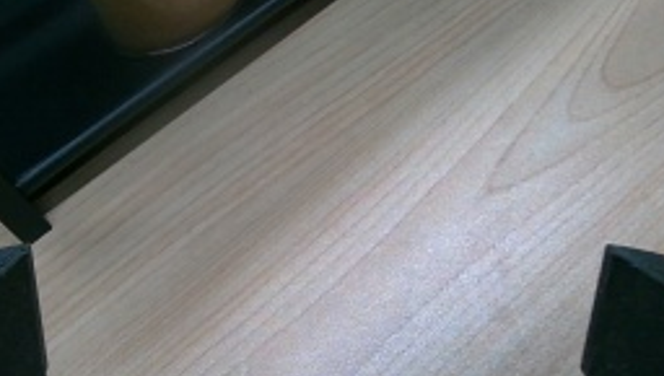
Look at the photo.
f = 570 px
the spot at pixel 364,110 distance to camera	240 millimetres
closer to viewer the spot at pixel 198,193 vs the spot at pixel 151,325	the spot at pixel 151,325
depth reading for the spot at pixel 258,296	188 millimetres
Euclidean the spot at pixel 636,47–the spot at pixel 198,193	177 millimetres
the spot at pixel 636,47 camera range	234 millimetres
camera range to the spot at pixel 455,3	276 millimetres
